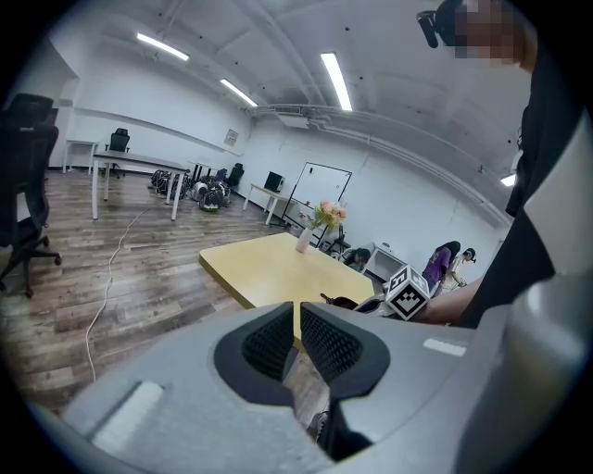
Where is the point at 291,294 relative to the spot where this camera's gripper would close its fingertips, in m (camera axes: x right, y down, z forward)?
(-0.022, 0.125, 0.287)

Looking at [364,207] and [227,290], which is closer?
[227,290]

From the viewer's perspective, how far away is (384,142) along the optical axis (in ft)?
7.881

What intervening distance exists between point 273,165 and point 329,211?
4399mm

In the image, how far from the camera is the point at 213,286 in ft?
3.697

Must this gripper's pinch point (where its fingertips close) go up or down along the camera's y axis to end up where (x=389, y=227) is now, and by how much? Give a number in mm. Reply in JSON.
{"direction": "up", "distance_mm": 239}

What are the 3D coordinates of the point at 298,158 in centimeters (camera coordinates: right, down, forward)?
(8.2, -230.9, 390.7)

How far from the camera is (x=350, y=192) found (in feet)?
10.873

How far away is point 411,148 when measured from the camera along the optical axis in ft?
7.948

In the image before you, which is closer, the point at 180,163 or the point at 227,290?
the point at 227,290

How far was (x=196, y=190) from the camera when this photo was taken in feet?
8.675

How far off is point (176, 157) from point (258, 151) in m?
2.746

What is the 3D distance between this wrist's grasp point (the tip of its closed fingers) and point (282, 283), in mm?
339

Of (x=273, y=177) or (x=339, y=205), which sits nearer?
(x=339, y=205)

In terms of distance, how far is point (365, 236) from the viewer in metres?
3.196

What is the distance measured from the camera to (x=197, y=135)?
325.5 cm

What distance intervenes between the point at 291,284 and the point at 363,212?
3297 mm

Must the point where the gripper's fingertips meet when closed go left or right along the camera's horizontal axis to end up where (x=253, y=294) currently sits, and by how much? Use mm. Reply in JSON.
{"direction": "left", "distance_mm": 118}

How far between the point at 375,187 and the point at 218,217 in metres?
3.614

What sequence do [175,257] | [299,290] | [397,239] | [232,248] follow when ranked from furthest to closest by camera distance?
1. [397,239]
2. [175,257]
3. [232,248]
4. [299,290]

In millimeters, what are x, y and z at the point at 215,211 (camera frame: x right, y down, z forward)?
(-1729, -508, 2738)

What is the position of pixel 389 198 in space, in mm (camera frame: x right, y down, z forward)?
(2219, -870, 2905)

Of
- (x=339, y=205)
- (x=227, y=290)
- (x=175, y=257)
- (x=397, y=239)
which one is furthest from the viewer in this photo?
(x=397, y=239)

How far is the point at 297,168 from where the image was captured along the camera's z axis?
392.7cm

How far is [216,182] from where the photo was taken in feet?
10.939

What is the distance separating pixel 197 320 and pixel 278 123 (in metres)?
5.721

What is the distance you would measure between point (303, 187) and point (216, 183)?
7.285 ft
